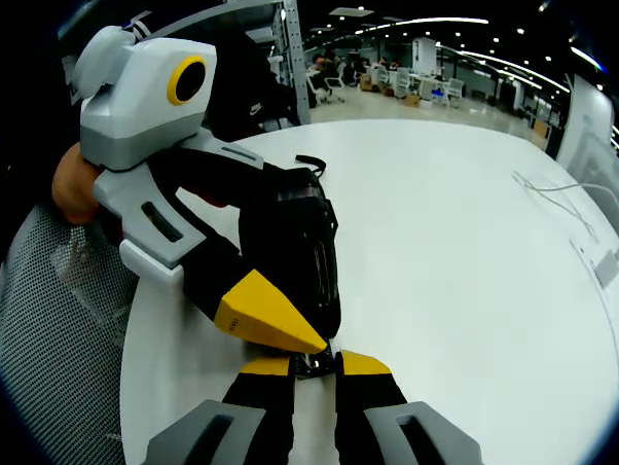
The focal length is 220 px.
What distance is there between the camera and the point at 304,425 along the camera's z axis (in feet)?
0.293

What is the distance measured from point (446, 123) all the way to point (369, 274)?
21.25 inches

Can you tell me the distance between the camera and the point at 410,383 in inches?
3.90

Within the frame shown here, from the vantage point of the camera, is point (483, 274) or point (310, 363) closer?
point (310, 363)

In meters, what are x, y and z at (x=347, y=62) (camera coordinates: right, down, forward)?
(0.759, -3.651, 3.548)

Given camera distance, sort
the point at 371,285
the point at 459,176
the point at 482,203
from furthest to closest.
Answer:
the point at 459,176 > the point at 482,203 > the point at 371,285

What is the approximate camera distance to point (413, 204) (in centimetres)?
21.3

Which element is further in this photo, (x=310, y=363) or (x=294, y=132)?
(x=294, y=132)

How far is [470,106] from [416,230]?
5.281 metres

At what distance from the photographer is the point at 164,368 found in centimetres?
11.4

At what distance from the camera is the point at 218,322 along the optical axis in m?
0.084

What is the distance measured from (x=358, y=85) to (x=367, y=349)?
4.978m

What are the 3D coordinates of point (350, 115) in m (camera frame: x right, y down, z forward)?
(0.544, -1.613, 2.653)

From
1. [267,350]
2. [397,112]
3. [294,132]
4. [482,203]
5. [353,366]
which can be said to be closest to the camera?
[353,366]

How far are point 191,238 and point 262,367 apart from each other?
64mm

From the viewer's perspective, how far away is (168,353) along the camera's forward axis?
0.405 ft

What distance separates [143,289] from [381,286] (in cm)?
22.4

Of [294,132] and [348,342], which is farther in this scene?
[294,132]

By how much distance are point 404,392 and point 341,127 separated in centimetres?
43.4

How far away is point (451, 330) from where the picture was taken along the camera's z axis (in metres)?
0.118

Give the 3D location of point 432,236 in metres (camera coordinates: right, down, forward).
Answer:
(0.114, 0.002, 0.180)

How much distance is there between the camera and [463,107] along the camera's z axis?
3.105m

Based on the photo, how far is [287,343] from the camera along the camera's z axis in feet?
0.288
